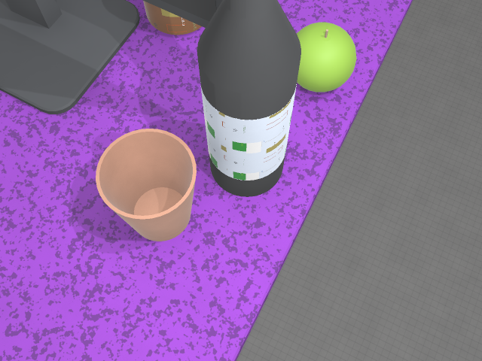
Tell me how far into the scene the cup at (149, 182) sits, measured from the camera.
About 54.1 centimetres.

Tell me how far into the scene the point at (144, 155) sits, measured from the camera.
About 50.3 centimetres.

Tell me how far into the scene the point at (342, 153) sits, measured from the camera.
About 161.4 centimetres.

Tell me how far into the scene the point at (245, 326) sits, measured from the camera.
About 49.9 centimetres.

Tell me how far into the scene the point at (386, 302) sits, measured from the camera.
About 143.0 centimetres.

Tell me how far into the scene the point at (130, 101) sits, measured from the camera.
About 60.0 centimetres.

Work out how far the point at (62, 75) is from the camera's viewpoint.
About 60.2 centimetres.

